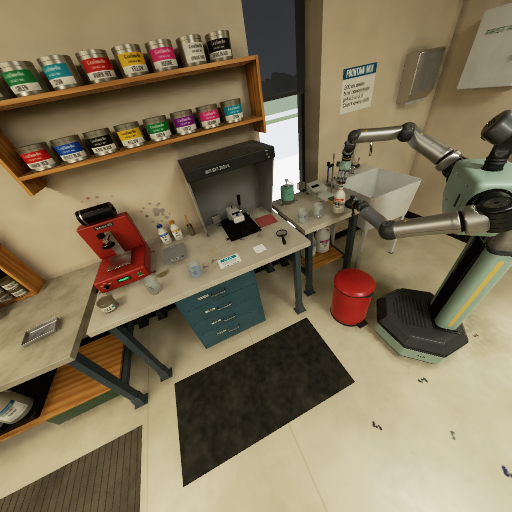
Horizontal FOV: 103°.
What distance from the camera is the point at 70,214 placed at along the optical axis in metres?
1.411

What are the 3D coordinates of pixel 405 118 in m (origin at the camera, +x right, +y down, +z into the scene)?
(1.531, -1.408, 2.066)

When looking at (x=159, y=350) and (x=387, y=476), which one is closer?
(x=387, y=476)

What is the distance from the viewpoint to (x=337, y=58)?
5.013 ft

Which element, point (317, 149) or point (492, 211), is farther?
point (317, 149)

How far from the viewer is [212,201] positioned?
1.721 metres

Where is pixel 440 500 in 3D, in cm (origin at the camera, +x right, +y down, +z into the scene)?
(92.0, 122.0, 100.7)

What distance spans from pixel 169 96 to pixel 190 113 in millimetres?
193

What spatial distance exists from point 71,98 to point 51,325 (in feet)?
4.290

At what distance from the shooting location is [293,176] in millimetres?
4926

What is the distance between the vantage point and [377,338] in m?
1.642

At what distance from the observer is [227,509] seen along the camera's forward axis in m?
1.096

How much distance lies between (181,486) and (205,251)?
4.704 feet

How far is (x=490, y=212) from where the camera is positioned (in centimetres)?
73.0

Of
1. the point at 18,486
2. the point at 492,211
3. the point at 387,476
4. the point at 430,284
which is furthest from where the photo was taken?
the point at 430,284

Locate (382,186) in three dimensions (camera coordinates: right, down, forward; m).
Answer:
(1.336, -0.734, 2.132)

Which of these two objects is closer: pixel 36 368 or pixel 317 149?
pixel 36 368

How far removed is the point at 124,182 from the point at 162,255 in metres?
0.574

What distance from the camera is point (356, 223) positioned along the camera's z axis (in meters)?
1.775

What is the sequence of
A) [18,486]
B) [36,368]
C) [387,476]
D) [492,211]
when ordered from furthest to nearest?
[18,486], [387,476], [36,368], [492,211]

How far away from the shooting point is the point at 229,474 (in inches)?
47.05

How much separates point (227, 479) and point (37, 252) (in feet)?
6.432

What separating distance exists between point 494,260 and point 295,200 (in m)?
1.333
